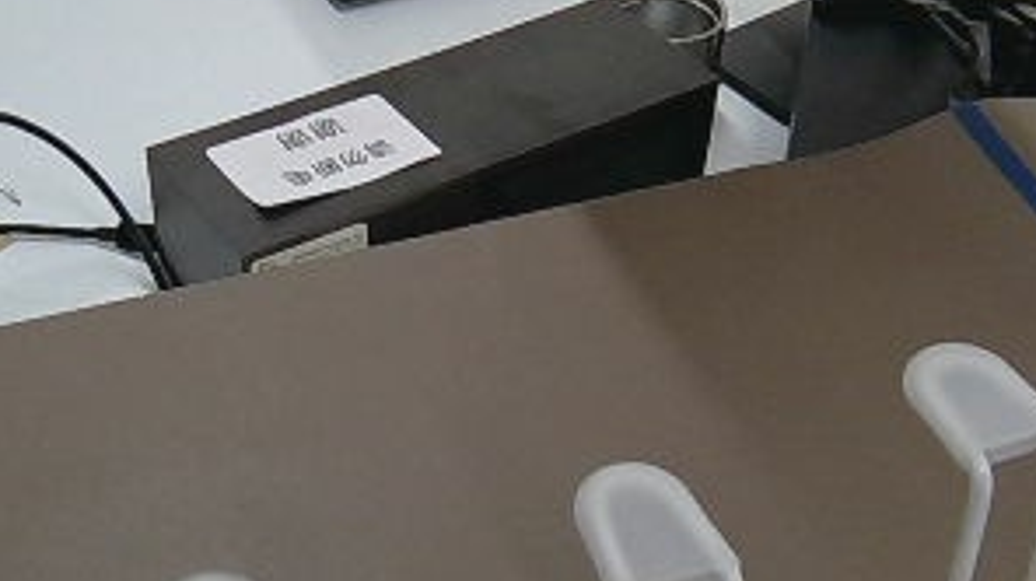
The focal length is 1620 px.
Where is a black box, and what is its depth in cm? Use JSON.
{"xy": [568, 106], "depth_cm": 66.1}
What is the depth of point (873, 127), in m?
0.710
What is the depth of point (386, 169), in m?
0.626
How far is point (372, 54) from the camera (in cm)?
80.6
